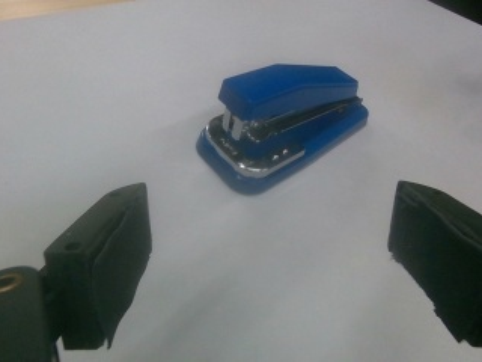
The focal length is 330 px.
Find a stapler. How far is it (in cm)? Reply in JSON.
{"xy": [294, 110], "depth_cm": 20.1}
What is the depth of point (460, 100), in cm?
30.8
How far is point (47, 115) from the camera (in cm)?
21.4
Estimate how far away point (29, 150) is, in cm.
19.4
